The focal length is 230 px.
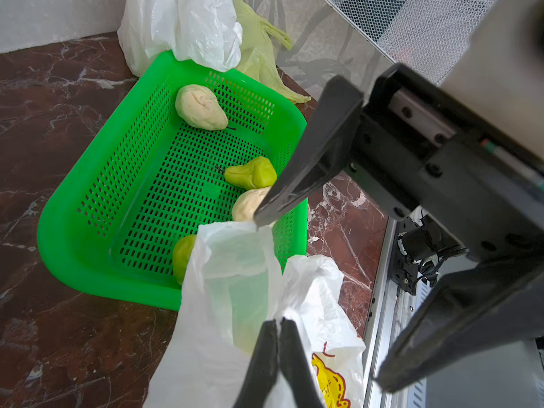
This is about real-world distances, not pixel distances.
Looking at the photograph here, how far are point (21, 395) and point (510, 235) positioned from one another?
0.383 m

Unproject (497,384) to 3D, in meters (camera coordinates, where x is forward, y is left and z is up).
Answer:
(0.469, -0.481, -0.359)

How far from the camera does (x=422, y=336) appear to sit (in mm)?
102

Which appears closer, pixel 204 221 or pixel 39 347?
pixel 39 347

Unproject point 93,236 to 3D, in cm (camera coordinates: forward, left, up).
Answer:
(26.2, 19.8, -3.4)

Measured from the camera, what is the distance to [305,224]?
1.067 ft

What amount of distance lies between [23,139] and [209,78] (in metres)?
0.273

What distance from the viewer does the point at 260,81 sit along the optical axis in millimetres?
505

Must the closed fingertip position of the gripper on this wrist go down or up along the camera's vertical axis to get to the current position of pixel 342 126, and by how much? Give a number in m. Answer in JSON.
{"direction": "up", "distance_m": 0.086}

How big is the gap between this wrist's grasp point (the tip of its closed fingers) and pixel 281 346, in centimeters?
1.8

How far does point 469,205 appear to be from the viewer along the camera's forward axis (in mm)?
96

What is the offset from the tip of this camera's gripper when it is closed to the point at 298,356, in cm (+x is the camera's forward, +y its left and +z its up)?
(-2.3, -0.5, 0.5)

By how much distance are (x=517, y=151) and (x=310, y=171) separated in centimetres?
9.1

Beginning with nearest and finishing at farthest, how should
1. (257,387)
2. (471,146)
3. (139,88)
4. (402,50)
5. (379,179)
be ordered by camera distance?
(257,387), (471,146), (379,179), (139,88), (402,50)

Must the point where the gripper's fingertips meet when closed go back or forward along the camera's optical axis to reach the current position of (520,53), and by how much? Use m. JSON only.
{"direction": "back", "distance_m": 0.037}

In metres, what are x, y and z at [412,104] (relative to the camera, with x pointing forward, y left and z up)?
(0.107, -0.068, 0.045)

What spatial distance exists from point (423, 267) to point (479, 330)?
20.34 inches

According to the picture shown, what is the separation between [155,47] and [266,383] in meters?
0.422

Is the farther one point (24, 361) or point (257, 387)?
point (24, 361)

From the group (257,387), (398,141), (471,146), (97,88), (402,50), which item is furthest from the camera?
(402,50)

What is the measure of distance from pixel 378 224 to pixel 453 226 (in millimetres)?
458

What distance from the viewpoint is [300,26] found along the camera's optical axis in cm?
66.3

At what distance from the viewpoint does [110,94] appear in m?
0.400

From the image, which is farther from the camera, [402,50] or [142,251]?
[402,50]

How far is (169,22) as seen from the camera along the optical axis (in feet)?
1.106

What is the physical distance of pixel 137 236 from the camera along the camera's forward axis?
0.315 metres

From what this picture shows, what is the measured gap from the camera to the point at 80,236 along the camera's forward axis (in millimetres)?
237
